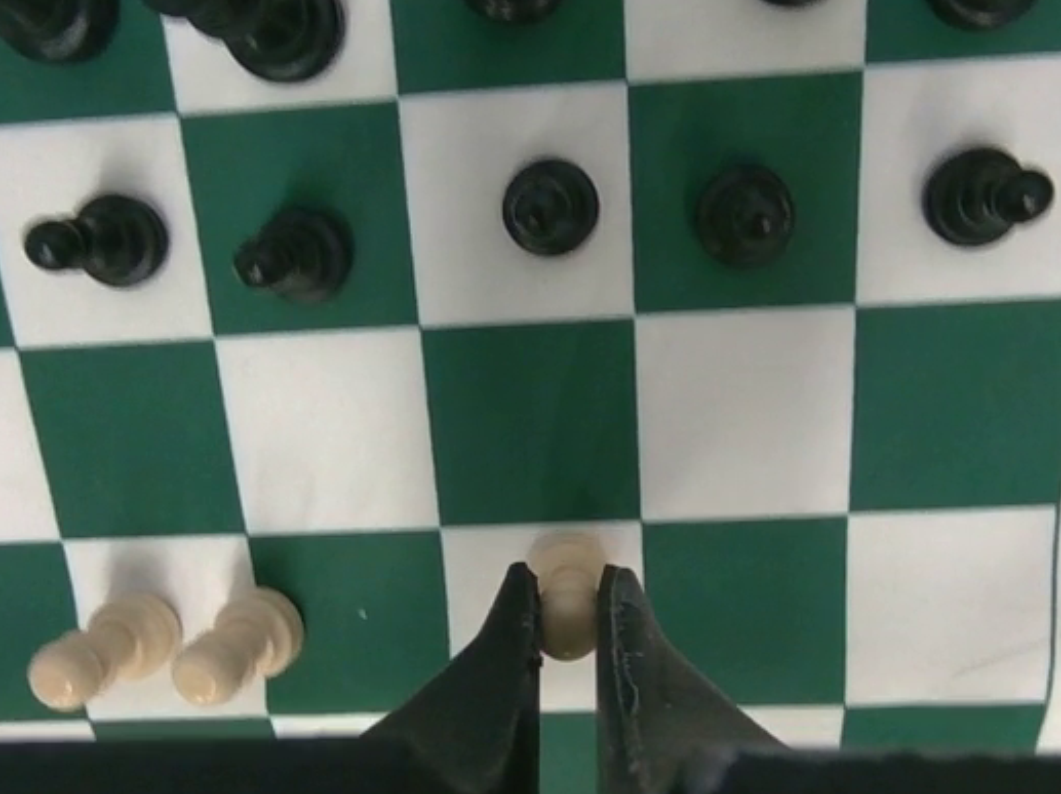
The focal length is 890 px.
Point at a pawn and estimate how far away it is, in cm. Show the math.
Position in the image: (103, 243)
Endpoints: (25, 241), (167, 241)
Span in pixels = 167 − 25 = 142 px
Real span ≈ 2.2 cm
Distance = focal length × real span / span in pixels = 890 × 2.2 / 142 = 13.8 cm
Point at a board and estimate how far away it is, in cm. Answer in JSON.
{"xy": [846, 433], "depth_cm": 15.4}
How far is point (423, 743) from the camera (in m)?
0.07
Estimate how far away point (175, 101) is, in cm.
14.4
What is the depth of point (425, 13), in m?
0.14
